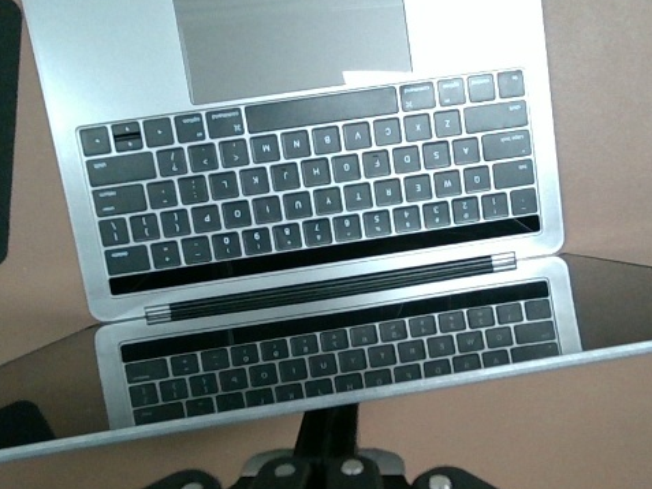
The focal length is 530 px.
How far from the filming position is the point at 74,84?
0.319 m

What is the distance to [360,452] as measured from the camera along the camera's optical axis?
0.139 m

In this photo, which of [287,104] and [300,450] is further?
[287,104]

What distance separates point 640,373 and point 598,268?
129 millimetres

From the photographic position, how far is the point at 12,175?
0.334m

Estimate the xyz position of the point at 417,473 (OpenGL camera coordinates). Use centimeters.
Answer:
(6.2, -15.5, -35.9)

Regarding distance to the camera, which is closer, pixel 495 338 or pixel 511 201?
pixel 495 338

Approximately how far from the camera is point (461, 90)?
1.042ft

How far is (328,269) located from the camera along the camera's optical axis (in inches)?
13.17

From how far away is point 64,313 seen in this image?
346 millimetres

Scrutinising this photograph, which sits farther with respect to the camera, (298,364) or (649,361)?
(649,361)

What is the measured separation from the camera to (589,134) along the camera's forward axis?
12.81 inches

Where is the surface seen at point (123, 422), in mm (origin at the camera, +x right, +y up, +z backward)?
(-56, -50, -153)

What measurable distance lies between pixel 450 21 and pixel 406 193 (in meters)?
0.108

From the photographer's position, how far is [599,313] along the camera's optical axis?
0.181m

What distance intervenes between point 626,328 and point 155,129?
273 millimetres

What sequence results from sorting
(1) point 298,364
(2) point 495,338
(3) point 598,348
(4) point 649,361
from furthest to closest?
(4) point 649,361 → (1) point 298,364 → (2) point 495,338 → (3) point 598,348

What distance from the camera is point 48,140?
33.0cm

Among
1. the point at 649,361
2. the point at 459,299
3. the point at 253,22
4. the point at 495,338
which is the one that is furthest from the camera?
the point at 649,361

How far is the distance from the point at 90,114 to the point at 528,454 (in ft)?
1.173

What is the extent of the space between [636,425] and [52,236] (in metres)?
0.406

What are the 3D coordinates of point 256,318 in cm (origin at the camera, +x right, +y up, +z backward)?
(-4.1, -4.4, -32.2)

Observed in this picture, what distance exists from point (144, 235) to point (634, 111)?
0.320 metres
